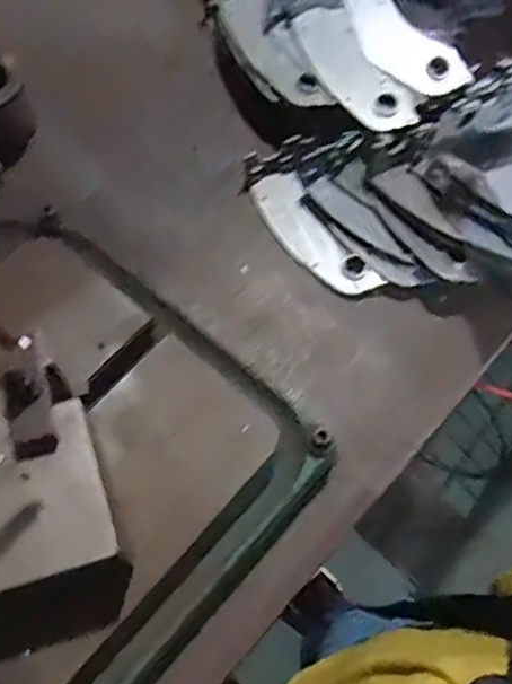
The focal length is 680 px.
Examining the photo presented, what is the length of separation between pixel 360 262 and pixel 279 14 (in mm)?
282

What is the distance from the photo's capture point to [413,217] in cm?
68.5

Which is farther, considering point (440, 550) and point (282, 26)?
point (440, 550)

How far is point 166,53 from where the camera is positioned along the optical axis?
2.649 ft

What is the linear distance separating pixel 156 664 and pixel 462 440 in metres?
1.015

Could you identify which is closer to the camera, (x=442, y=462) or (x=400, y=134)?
(x=400, y=134)

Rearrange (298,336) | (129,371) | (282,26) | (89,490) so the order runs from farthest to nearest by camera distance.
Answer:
(282,26) > (298,336) > (129,371) > (89,490)

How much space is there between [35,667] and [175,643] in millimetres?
118

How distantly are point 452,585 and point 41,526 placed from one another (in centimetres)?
102.2

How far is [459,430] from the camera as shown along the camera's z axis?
55.58 inches

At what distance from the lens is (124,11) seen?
800 mm

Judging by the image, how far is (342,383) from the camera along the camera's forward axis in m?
0.675

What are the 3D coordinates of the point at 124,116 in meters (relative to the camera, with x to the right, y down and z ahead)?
(-0.147, -0.246, 0.792)

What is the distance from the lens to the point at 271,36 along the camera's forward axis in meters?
0.755

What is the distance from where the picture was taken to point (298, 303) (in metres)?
0.690

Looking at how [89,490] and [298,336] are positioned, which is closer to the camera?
[89,490]

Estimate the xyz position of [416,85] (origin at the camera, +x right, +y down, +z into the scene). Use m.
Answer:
(0.163, -0.258, 0.742)

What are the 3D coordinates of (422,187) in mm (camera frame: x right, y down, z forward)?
(162, -147, 696)

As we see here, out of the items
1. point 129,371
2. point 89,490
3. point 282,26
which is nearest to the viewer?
point 89,490

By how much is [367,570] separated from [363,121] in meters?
0.869

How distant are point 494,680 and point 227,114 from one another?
631mm

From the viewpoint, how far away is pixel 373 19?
0.742 m

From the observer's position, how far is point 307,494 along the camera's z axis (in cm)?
56.7
